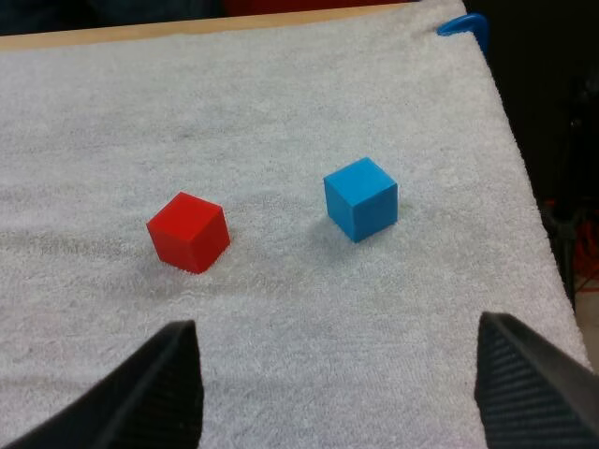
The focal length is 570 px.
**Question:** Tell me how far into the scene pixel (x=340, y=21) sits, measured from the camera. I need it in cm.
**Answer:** Approximately 65.7 cm.

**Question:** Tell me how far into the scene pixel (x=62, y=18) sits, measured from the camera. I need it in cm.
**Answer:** Approximately 78.3 cm.

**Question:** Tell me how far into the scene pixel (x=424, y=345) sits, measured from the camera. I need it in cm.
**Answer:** Approximately 36.0 cm.

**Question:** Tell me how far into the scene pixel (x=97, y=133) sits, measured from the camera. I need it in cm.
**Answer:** Approximately 54.6 cm.

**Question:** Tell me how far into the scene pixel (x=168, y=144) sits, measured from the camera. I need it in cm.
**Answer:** Approximately 52.5 cm.

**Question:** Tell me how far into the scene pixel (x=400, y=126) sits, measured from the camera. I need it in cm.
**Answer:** Approximately 51.5 cm.

